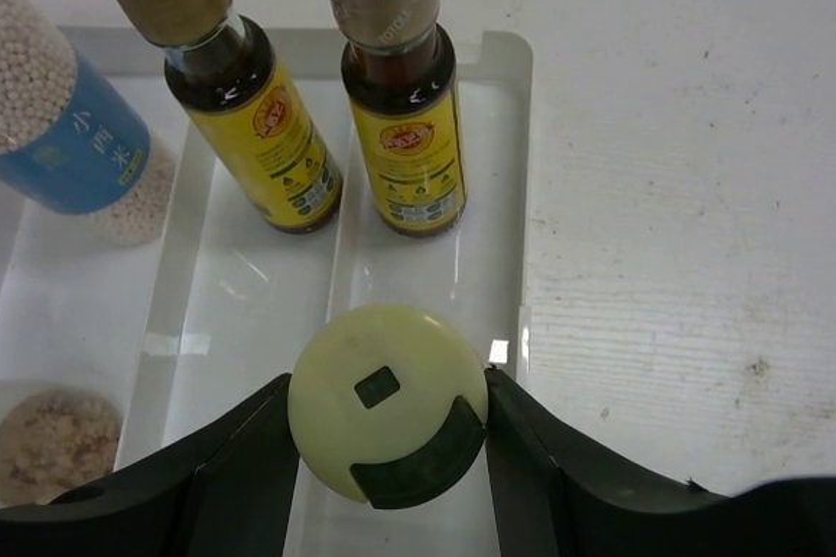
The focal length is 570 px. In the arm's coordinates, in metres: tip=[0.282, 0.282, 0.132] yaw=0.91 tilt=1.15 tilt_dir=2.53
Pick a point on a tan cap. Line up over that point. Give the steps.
Tan cap: at (384, 0)
Spot straight below the gripper: (392, 386)
Error right in the picture: about 0.003 m
Error up in the picture: about 0.090 m
Picture right, in the arm's axes = (cos(yaw), sin(yaw)) = (cos(0.91), sin(0.91)) = (0.614, 0.790)
Picture up, in the arm's axes = (-sin(yaw), cos(yaw)) = (-0.790, 0.614)
Move = error right * picture right + error up * picture up = 0.003 * (0.614, 0.790) + 0.090 * (-0.790, 0.614) = (-0.069, 0.058) m
Goal = tip + move = (0.282, 0.282) + (-0.069, 0.058) = (0.213, 0.340) m
Distance to move = sqrt((-0.069)^2 + 0.058^2) = 0.090 m
Lined up before moving (within 0.02 m)? 0.090 >= 0.02, so no
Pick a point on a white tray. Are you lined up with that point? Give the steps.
White tray: at (175, 325)
Spot straight below the gripper: (392, 386)
Error right in the picture: about -0.122 m
Error up in the picture: about 0.048 m
Picture right, in the arm's axes = (cos(yaw), sin(yaw)) = (cos(0.91), sin(0.91)) = (0.614, 0.790)
Picture up, in the arm's axes = (-sin(yaw), cos(yaw)) = (-0.790, 0.614)
Move = error right * picture right + error up * picture up = -0.122 * (0.614, 0.790) + 0.048 * (-0.790, 0.614) = (-0.113, -0.067) m
Goal = tip + move = (0.282, 0.282) + (-0.113, -0.067) = (0.169, 0.215) m
Distance to move = sqrt((-0.113)^2 + (-0.067)^2) = 0.131 m
Lined up (within 0.02 m)? 0.131 >= 0.02, so no
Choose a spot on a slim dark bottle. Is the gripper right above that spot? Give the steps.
Slim dark bottle: at (397, 61)
Spot straight below the gripper: (392, 386)
Error right in the picture: about 0.003 m
Error up in the picture: about 0.091 m
Picture right, in the arm's axes = (cos(yaw), sin(yaw)) = (cos(0.91), sin(0.91)) = (0.614, 0.790)
Picture up, in the arm's axes = (-sin(yaw), cos(yaw)) = (-0.790, 0.614)
Move = error right * picture right + error up * picture up = 0.003 * (0.614, 0.790) + 0.091 * (-0.790, 0.614) = (-0.070, 0.058) m
Goal = tip + move = (0.282, 0.282) + (-0.070, 0.058) = (0.212, 0.340) m
Distance to move = sqrt((-0.070)^2 + 0.058^2) = 0.091 m
Lined up (within 0.02 m)? 0.091 >= 0.02, so no
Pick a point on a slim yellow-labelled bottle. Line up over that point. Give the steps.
Slim yellow-labelled bottle: at (227, 77)
Spot straight below the gripper: (392, 386)
Error right in the picture: about -0.051 m
Error up in the picture: about 0.097 m
Picture right, in the arm's axes = (cos(yaw), sin(yaw)) = (cos(0.91), sin(0.91)) = (0.614, 0.790)
Picture up, in the arm's axes = (-sin(yaw), cos(yaw)) = (-0.790, 0.614)
Move = error right * picture right + error up * picture up = -0.051 * (0.614, 0.790) + 0.097 * (-0.790, 0.614) = (-0.108, 0.019) m
Goal = tip + move = (0.282, 0.282) + (-0.108, 0.019) = (0.174, 0.301) m
Distance to move = sqrt((-0.108)^2 + 0.019^2) = 0.110 m
Lined up before moving (within 0.02 m)? 0.110 >= 0.02, so no
